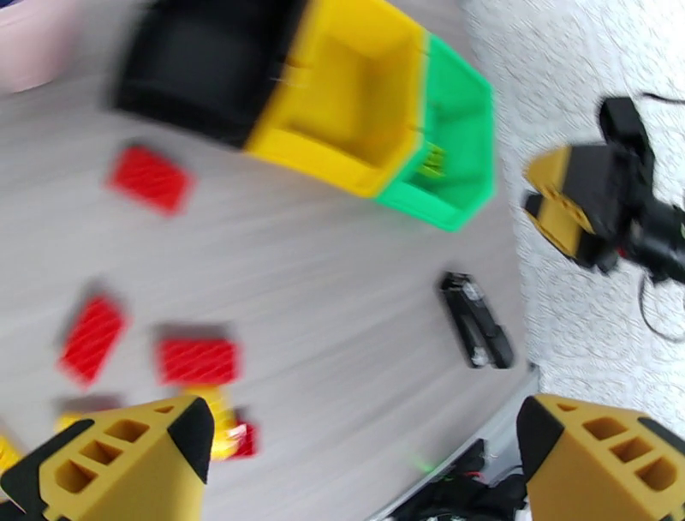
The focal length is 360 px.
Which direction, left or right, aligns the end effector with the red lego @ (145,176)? left
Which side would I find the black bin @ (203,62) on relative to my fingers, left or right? left
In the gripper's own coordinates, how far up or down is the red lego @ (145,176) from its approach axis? 3.3 centimetres up
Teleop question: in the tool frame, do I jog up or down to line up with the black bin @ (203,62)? up
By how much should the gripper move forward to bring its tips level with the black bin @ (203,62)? 24.2 centimetres
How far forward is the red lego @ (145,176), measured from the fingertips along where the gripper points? 16.0 centimetres
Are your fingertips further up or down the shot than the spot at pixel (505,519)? up
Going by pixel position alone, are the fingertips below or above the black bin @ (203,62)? below
